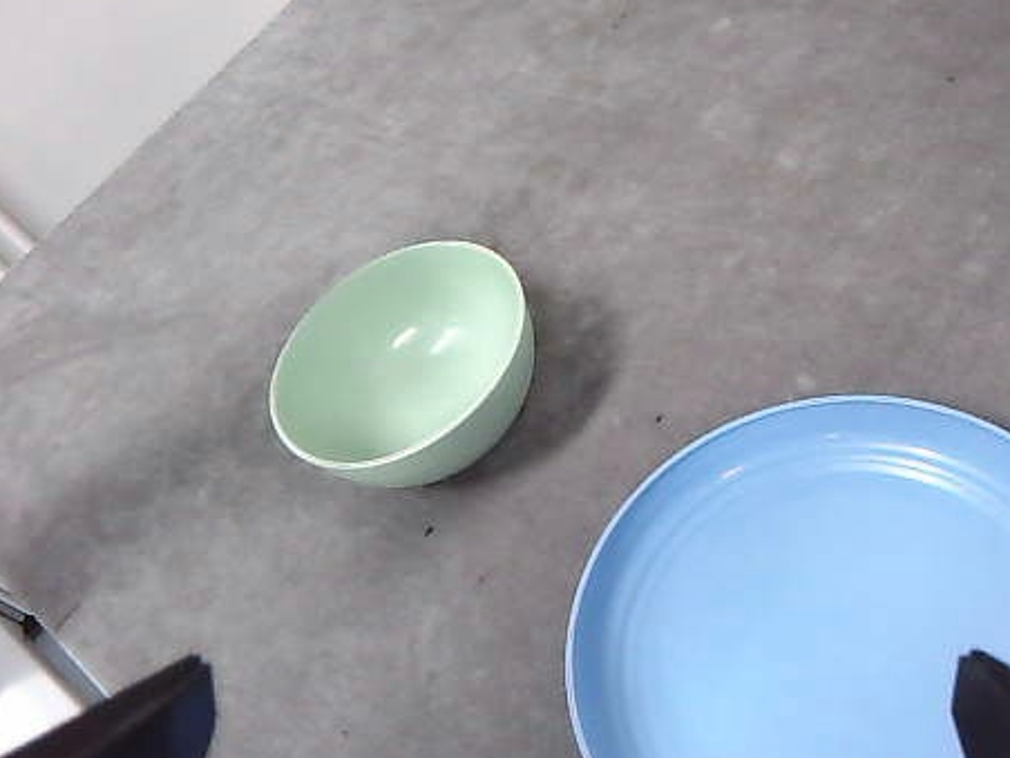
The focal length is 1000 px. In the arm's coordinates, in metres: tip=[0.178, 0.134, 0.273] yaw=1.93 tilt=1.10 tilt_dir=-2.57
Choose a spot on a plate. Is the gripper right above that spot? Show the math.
Plate: at (854, 658)
Going straight down, the gripper lands: below the picture
Error right in the picture ≈ 0.007 m
Error up in the picture ≈ 0.119 m
Picture right, in the arm's axes = (cos(yaw), sin(yaw)) = (cos(1.93), sin(1.93)) = (-0.352, 0.936)
Picture up, in the arm's axes = (-sin(yaw), cos(yaw)) = (-0.936, -0.352)
Move = error right × picture right + error up × picture up = 0.007 × (-0.352, 0.936) + 0.119 × (-0.936, -0.352) = (-0.114, -0.035) m
New position = tip + move = (0.178, 0.134) + (-0.114, -0.035) = (0.064, 0.099) m
Distance to move = √((-0.114)² + (-0.035)²) = 0.119 m
Lined up (within 0.02 m)? 0.119 ≥ 0.02, so no
